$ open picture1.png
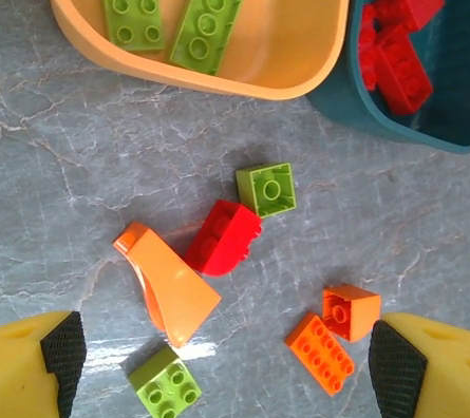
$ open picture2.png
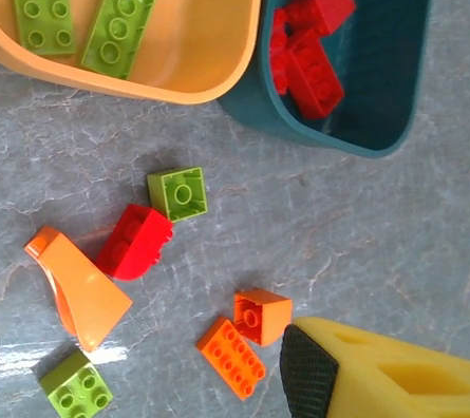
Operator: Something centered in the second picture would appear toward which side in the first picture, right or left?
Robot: right
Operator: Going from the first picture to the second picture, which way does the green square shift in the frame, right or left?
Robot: left
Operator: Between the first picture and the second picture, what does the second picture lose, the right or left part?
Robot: left
